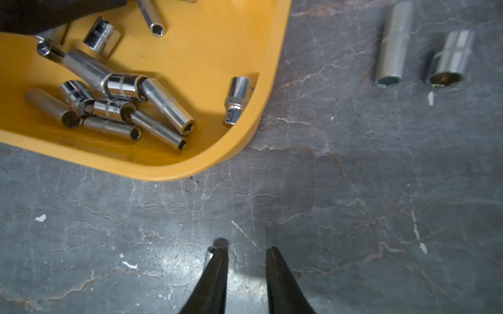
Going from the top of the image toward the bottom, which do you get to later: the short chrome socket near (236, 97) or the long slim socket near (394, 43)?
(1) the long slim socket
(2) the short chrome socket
2
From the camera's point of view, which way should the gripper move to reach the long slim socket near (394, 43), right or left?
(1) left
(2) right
2
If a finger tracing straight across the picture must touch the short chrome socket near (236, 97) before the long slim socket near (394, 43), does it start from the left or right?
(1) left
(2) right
1
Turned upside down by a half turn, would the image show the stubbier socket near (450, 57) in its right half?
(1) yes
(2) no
2
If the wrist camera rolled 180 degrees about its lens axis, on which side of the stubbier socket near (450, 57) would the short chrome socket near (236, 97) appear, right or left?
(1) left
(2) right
2
